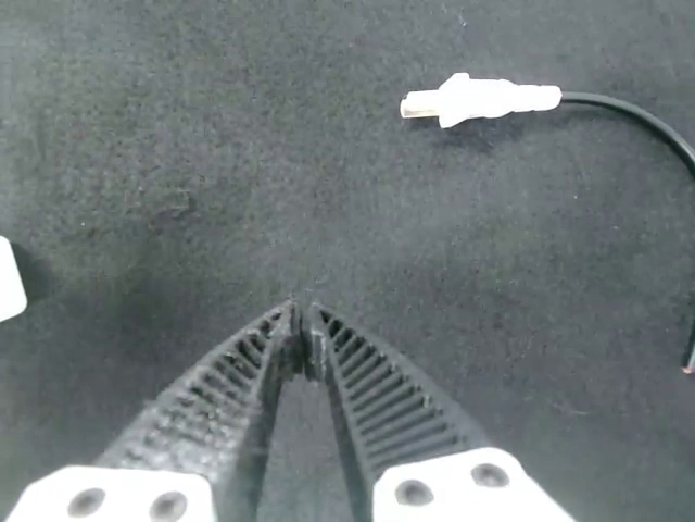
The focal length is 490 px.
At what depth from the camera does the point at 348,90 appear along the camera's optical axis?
18.1cm

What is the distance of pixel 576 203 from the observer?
6.60 inches

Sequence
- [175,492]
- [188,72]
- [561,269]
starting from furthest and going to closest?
[188,72]
[561,269]
[175,492]

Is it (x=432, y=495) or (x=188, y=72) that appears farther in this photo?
(x=188, y=72)

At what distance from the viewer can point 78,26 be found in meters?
0.193

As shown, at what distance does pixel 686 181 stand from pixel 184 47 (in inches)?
7.30

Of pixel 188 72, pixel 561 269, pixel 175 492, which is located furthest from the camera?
pixel 188 72

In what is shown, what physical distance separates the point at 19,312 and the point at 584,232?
0.195 metres

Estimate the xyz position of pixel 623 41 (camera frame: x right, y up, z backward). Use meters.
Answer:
(0.101, 0.076, -0.177)

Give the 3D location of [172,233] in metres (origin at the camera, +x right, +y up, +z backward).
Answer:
(-0.060, 0.007, -0.175)

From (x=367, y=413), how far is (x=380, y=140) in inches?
4.25

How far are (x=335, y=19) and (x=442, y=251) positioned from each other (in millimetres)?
96

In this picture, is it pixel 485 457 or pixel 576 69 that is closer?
pixel 485 457

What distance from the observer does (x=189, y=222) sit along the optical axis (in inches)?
6.92

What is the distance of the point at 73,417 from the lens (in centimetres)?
16.6

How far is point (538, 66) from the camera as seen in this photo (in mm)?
177

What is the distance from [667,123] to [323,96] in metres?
0.120

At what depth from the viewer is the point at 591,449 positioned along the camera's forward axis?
15.3 cm

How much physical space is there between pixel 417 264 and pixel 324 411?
0.188 ft

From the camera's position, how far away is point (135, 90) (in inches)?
7.35

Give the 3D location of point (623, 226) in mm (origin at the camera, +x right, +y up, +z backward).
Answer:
(94, 9, -165)

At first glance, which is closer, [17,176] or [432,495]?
[432,495]

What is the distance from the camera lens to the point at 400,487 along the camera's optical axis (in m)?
0.078
